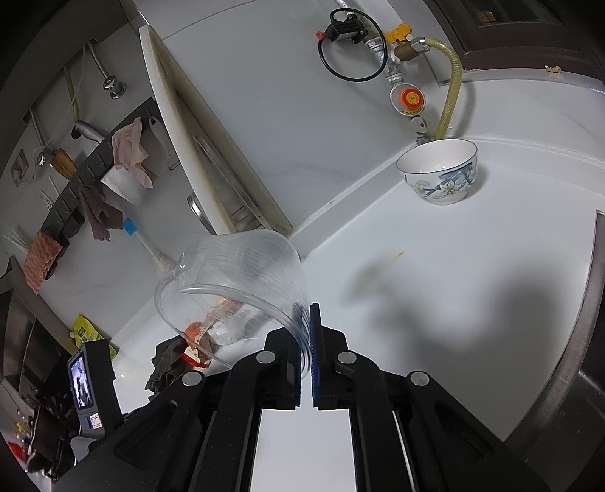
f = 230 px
d(the flowered bowl @ 441,172, the spot at pixel 199,368) - 0.388 m
the flowered bowl @ 441,172 depth (from camera) - 0.211 m
the yellow gas hose @ 452,87 depth estimate - 0.207 m
